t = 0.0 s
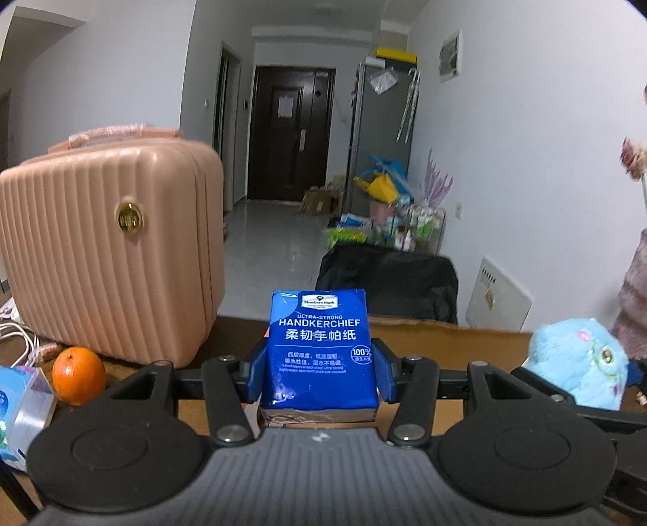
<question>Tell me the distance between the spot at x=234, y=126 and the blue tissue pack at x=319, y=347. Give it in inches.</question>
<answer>153.7</answer>
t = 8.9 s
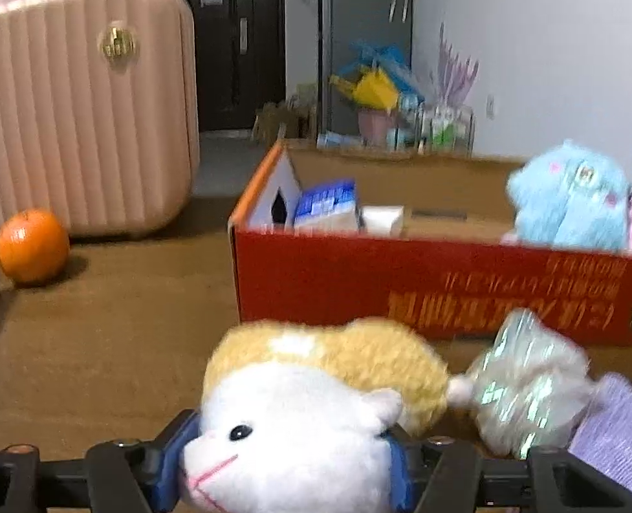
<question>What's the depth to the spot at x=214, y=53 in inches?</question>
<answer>169.5</answer>
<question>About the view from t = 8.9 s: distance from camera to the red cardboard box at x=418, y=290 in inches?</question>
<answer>10.7</answer>
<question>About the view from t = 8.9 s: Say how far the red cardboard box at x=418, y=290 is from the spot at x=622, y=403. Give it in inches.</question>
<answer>5.1</answer>
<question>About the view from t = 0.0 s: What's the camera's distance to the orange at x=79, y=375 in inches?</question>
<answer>8.2</answer>
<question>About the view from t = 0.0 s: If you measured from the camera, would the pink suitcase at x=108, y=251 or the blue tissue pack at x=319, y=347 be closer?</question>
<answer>blue tissue pack</answer>
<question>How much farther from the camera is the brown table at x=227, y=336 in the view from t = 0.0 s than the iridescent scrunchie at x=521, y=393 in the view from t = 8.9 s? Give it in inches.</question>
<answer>7.4</answer>
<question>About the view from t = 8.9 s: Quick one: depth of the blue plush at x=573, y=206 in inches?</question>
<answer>11.3</answer>
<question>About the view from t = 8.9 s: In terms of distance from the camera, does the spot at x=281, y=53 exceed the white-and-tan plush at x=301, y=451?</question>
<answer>Yes</answer>
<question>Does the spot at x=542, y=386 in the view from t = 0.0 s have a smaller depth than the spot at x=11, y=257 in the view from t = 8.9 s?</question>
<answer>Yes</answer>
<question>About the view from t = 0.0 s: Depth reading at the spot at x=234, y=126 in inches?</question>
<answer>133.6</answer>
